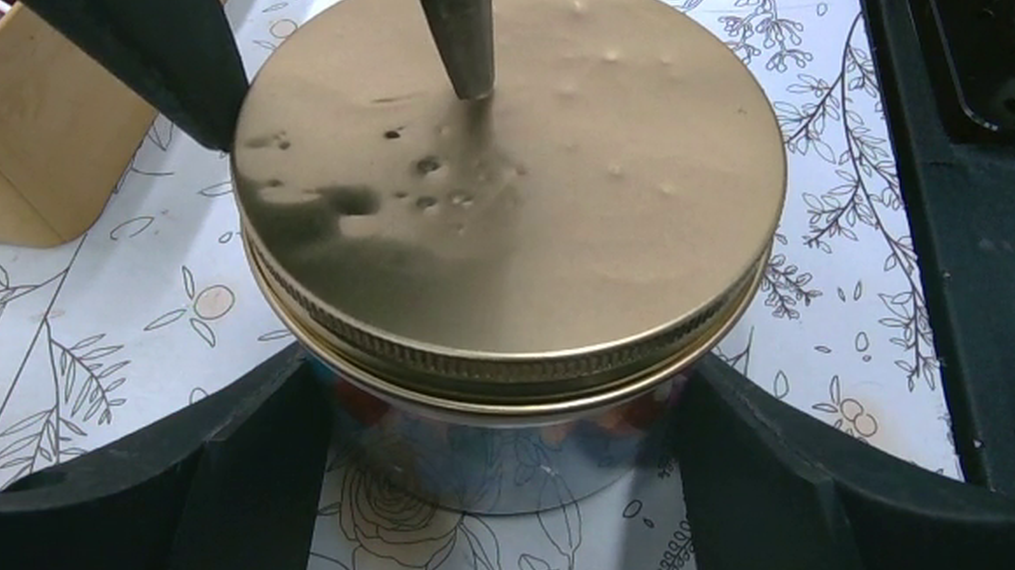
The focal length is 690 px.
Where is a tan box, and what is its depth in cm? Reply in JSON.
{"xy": [55, 126], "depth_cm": 15.6}
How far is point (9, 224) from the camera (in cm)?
16.1
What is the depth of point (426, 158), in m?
0.096
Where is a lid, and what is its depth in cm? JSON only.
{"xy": [536, 240], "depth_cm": 8.9}
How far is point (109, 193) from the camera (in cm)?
17.8
